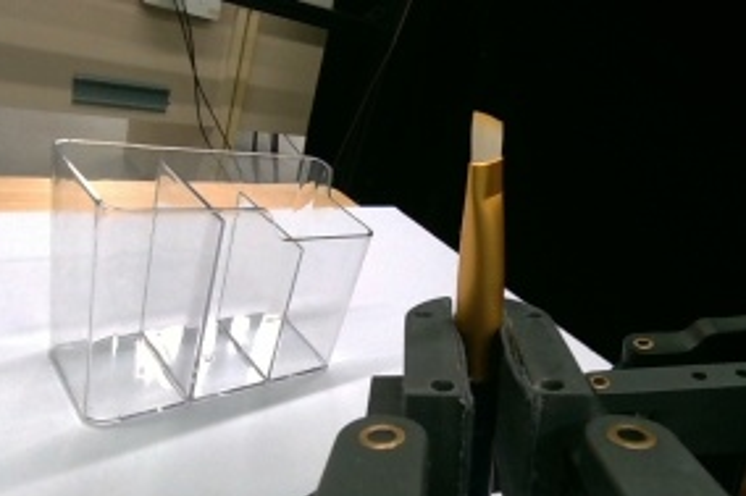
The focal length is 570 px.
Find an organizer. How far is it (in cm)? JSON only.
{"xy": [208, 242], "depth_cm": 21.7}
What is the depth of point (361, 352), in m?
0.34
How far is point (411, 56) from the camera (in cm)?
125.5
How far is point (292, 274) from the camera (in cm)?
25.7
